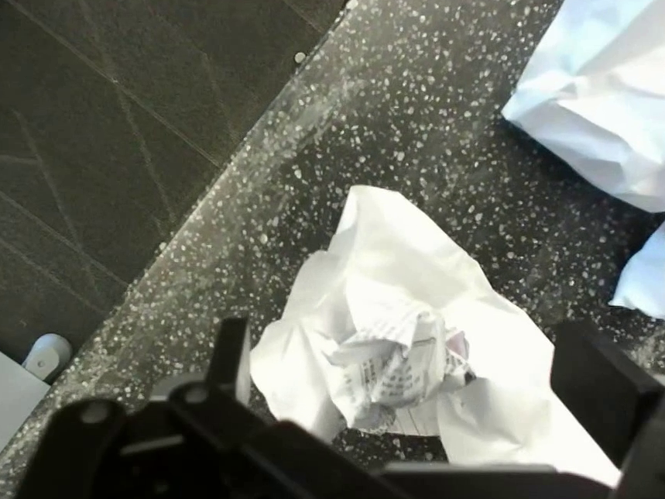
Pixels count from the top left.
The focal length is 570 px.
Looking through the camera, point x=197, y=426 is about 10.3 centimeters away.
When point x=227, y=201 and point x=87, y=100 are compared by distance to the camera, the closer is point x=227, y=201.
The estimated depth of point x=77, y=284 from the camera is 110.0 centimeters.
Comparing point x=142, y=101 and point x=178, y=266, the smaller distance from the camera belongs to point x=178, y=266.
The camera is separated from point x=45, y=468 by 8.9 centimeters.
